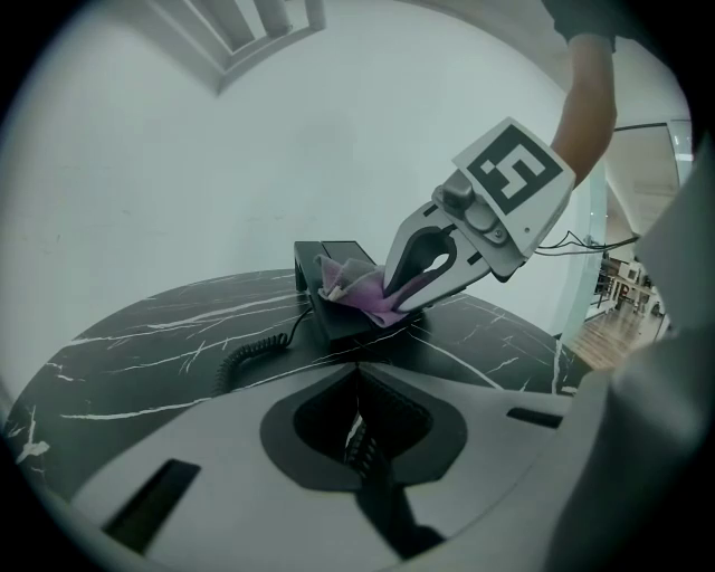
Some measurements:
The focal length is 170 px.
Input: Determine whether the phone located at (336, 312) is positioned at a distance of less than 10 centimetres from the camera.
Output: No.
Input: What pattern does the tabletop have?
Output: White marble-like veins on black
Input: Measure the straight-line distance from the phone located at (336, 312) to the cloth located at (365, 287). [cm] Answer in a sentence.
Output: The phone located at (336, 312) and the cloth located at (365, 287) sit about 4.1 centimetres from each other.
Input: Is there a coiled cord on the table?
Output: Yes, a black coiled cord lies on the table.
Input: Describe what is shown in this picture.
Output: A gripper presses a purple and grey cloth against a black desk phone on a dark marble-patterned table, with a second gripper in the foreground.
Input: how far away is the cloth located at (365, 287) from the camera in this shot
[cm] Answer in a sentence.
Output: The distance from the camera to the cloth located at (365, 287) is 17.8 centimetres.
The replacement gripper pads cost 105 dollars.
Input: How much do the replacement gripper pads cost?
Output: The replacement gripper pads cost 105 dollars.
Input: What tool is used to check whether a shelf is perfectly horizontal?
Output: A spirit level
